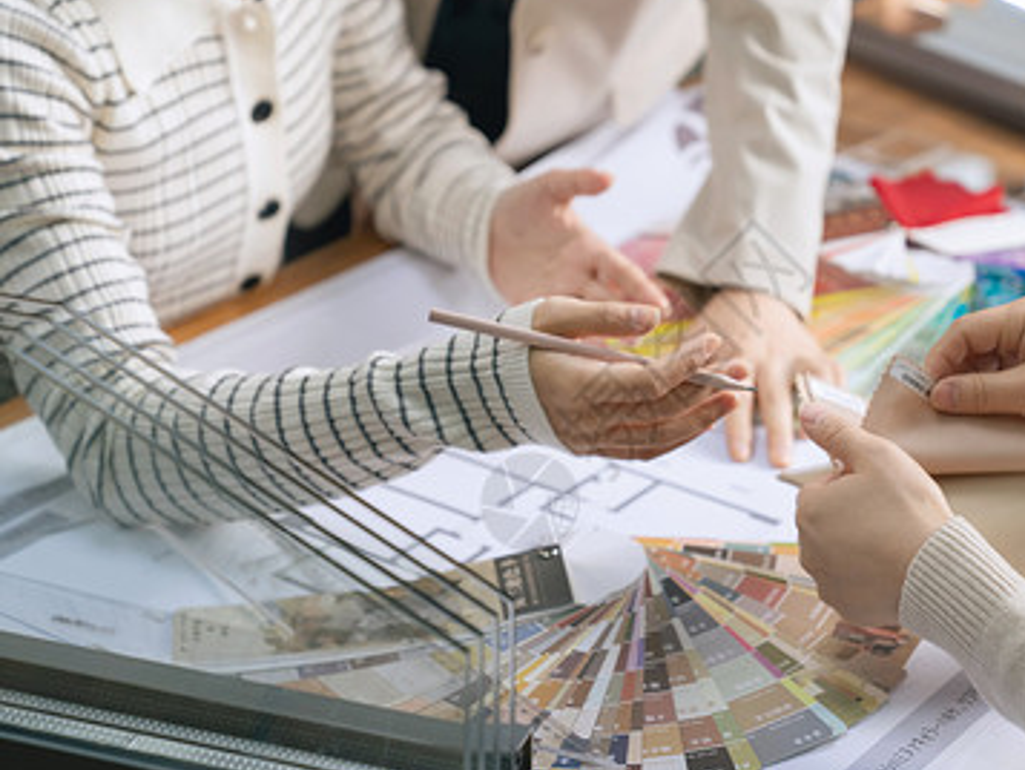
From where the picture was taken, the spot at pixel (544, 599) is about 1.2 metres away.
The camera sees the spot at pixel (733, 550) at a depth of 1.2 metres.
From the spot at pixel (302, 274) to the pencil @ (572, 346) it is 0.4 metres.
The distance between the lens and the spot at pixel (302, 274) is 1.5 metres.
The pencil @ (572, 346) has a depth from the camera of 1.2 metres.
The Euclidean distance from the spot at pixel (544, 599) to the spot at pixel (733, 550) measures 0.1 metres.
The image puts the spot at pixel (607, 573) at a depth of 1.2 metres.
